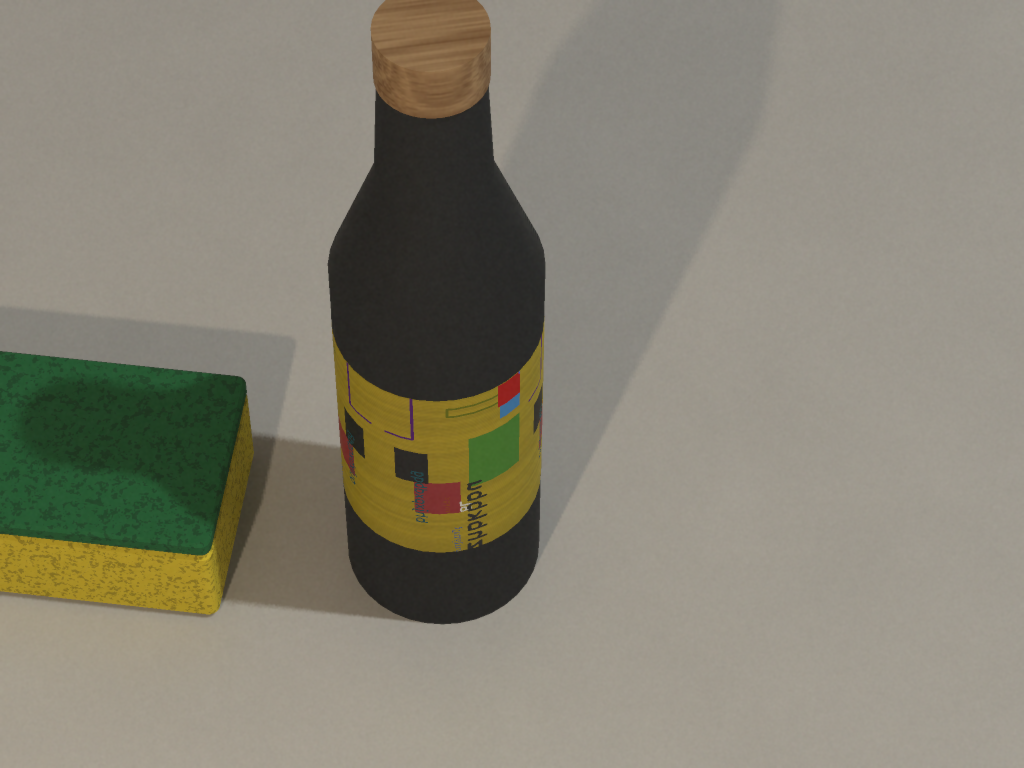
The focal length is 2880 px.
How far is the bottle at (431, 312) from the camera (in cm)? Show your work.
Actual size ≈ 5.8 cm
Opposite edges: (331, 312), (543, 312)
Size in the image = 543 - 331 = 212 px
Distance from the camera = focal length · actual size / size in the image = 2880 · 5.8 / 212 = 78.8 cm
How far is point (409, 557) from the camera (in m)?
0.858
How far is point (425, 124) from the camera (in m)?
0.726
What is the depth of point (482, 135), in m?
0.739
